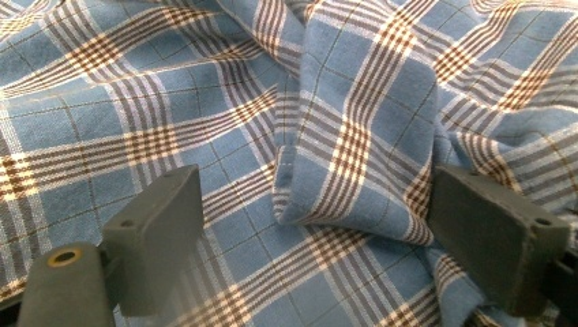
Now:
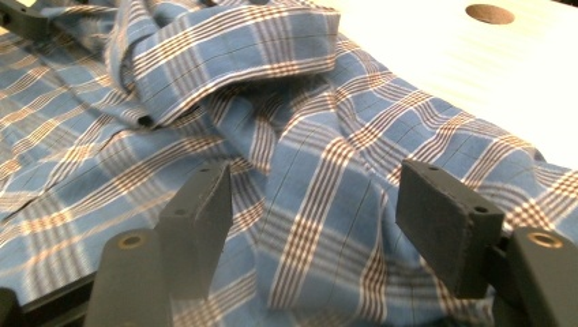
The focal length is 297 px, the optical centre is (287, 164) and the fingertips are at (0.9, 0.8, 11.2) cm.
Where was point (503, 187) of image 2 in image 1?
out of view
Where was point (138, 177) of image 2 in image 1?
[103, 58]
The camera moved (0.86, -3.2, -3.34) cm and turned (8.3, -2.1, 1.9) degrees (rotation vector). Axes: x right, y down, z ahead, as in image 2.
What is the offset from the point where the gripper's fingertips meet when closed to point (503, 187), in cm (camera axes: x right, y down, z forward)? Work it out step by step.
In image 1: out of view, so can't triangulate
Depth by eye ≈ 12.3 cm
Right of the camera = (x - centre x) * depth / focal length = (503 - 287) * 12.3 / 297 = 8.9 cm
Down from the camera = (y - centre y) * depth / focal length = (187 - 164) * 12.3 / 297 = 1.0 cm
Offset = (right, down, depth) - fingertips = (8.9, 1.0, 12.3) - (0.9, 0.8, 11.2) = (8.0, 0.2, 1.1) cm
Between the fingers? no
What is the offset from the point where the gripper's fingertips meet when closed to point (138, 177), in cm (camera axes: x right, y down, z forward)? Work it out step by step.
In image 1: (103, 58)
Lens distortion: small
With the camera's turn undone = (103, 58) rotated by (-8.3, 2.1, -1.9) degrees = (122, 112)
Shift in y = 112 - 177 = -65 px
Pixels from centre = 112 - 164 = -52 px
Depth = (focal length * move down - pixels from centre * move ahead) / shift = (297 * (-3.2) - (-52) * (-3.34)) / (-65) = (-950.4 - 173.68) / (-65) = -1124.08 / (-65) = 17.3 cm
Right of the camera = (x - centre x) * depth / focal length = (138 - 287) * 17.3 / 297 = -8.7 cm
Down from the camera = (y - centre y) * depth / focal length = (177 - 164) * 17.3 / 297 = 0.8 cm
Offset = (right, down, depth) - fingertips = (-8.7, 0.8, 17.3) - (0.9, 0.8, 11.2) = (-9.6, 0.0, 6.1) cm
Between the fingers? no
